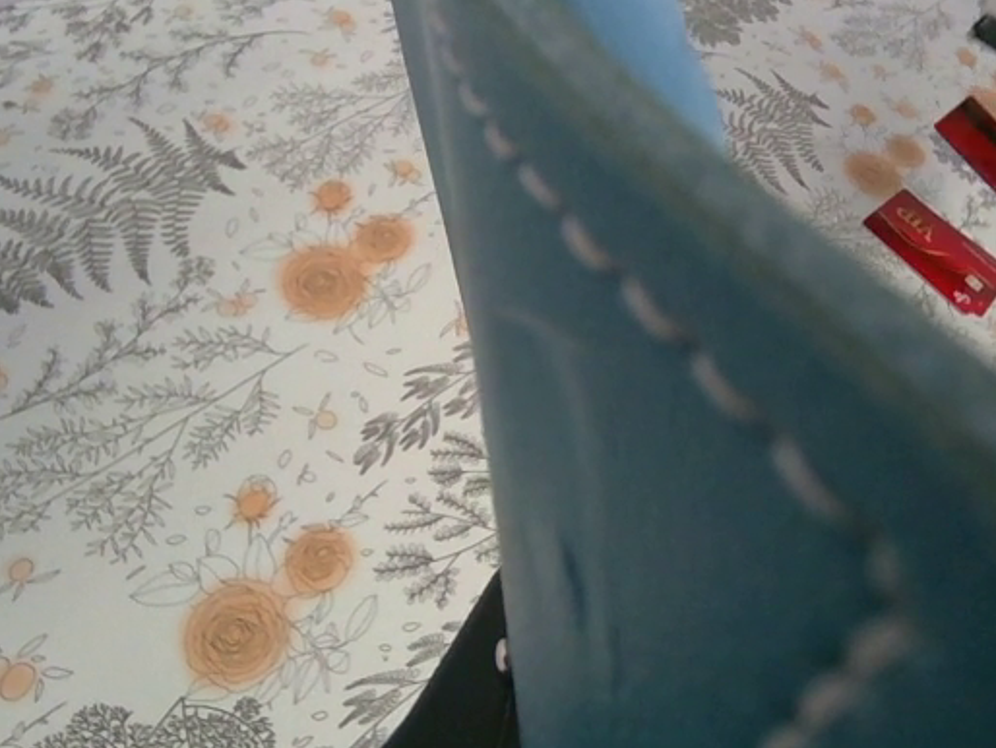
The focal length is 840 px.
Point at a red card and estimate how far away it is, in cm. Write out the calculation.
Position in the image: (964, 272)
Endpoints: (879, 207), (995, 298)
Size in pixels = sqrt((995 - 879)**2 + (298 - 207)**2) = 147 px
Physical size ~ 9.1 cm
Depth = focal length * physical size / size in pixels = 840 * 9.1 / 147 = 52.0 cm
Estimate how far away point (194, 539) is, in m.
0.350
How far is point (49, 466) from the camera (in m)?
0.354
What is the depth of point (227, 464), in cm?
37.0
